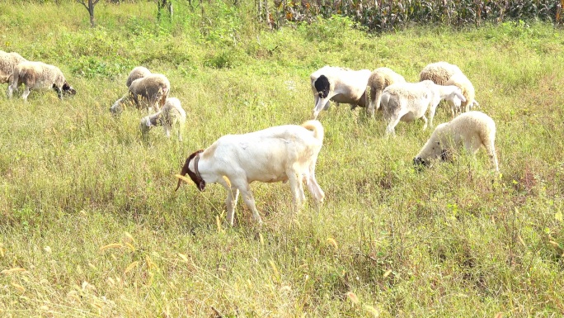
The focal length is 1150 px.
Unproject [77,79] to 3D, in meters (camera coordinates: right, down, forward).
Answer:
(-4.77, -1.85, 26.87)

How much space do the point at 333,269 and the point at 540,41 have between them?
77.7ft

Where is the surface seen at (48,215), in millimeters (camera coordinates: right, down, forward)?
(-2554, 622, 12555)

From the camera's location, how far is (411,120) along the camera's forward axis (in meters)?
18.5

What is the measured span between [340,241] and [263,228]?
1554 millimetres

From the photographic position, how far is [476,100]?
67.5 feet

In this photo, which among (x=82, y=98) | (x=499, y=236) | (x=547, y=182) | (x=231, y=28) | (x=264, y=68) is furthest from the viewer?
(x=231, y=28)

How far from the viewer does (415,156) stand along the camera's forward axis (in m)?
15.2

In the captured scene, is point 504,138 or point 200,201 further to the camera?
point 504,138

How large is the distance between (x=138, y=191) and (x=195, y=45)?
20.5 m

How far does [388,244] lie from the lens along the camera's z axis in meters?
9.12

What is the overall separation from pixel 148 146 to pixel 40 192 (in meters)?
3.95

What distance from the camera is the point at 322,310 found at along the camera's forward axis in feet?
26.2

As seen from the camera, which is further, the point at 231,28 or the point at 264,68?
the point at 231,28

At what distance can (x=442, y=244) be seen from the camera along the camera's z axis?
31.1 ft

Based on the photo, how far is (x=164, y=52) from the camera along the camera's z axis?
102ft

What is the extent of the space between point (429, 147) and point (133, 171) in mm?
3811

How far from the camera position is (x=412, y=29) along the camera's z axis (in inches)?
1512

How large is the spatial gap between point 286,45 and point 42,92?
935 cm

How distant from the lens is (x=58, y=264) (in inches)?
390

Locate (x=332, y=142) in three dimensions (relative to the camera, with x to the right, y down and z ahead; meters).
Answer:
(0.74, -0.24, 16.86)

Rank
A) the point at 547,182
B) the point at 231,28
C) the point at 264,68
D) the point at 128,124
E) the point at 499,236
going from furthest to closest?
the point at 231,28
the point at 264,68
the point at 128,124
the point at 547,182
the point at 499,236
